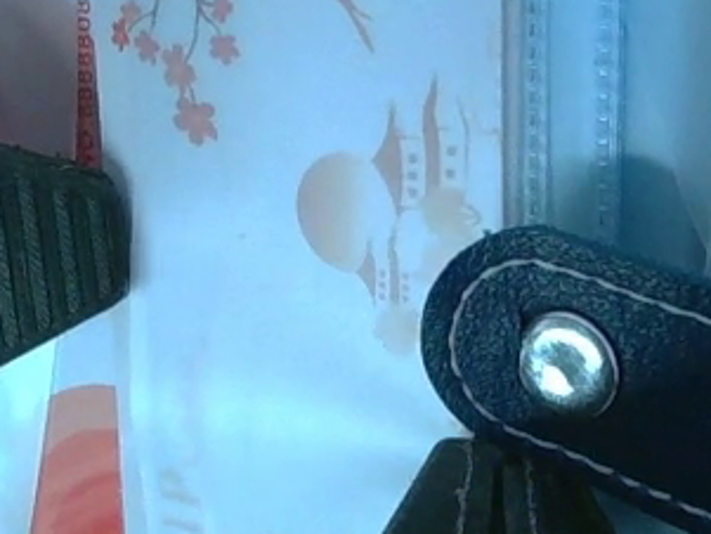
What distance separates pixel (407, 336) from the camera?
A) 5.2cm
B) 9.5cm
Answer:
B
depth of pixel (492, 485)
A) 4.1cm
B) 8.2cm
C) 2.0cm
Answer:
B
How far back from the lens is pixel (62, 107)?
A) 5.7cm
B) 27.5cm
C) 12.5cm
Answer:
C
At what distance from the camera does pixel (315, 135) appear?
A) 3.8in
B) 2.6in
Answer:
A
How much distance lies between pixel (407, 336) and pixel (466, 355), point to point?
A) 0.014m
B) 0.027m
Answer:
A
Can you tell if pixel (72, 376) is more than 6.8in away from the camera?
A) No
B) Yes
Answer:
A
